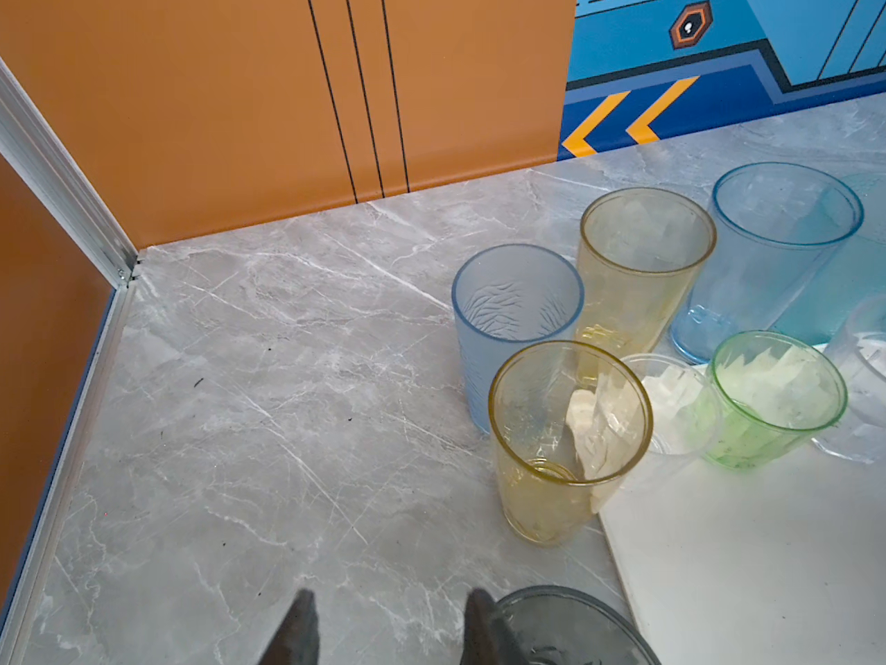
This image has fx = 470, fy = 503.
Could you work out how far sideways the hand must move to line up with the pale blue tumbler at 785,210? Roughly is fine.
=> Right: 29 cm.
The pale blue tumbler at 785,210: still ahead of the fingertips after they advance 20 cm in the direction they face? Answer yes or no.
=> Yes.
